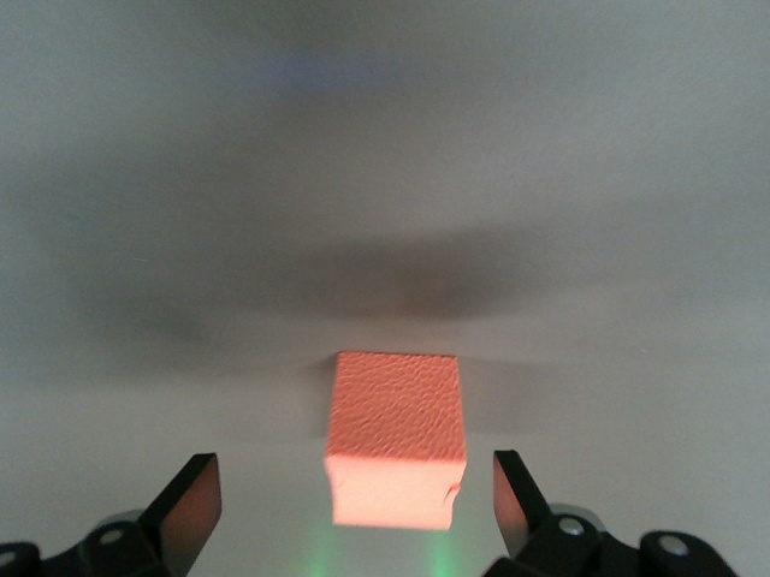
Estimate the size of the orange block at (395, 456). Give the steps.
Real size: about 8.8 cm
Opposite edges: (392, 527), (400, 355)
Size in the image = sqrt((400 - 392)^2 + (527 - 355)^2) = 172 px
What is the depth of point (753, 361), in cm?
24.0
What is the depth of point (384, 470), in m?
0.21
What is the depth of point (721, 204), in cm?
18.4
